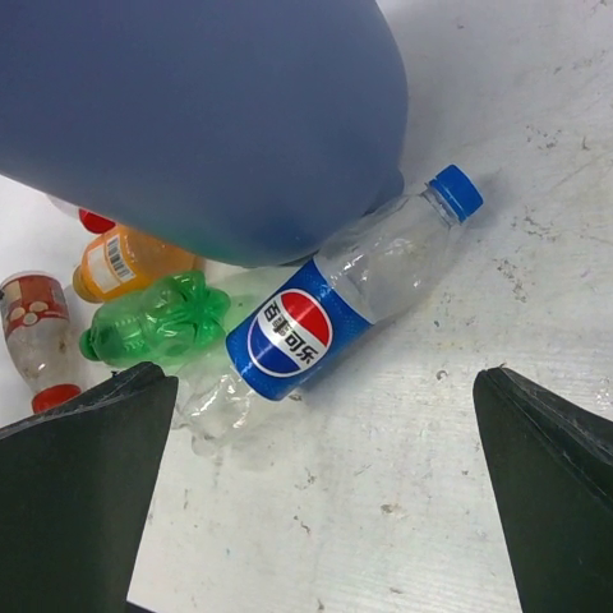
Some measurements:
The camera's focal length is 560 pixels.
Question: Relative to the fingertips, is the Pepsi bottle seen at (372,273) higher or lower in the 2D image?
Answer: Higher

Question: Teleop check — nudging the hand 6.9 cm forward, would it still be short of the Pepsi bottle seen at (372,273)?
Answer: Yes

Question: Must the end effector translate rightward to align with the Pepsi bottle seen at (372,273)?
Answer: Yes

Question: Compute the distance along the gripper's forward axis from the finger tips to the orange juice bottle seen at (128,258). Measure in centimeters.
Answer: About 21.0 cm

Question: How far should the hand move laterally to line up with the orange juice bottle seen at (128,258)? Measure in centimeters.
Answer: Left by 14.9 cm

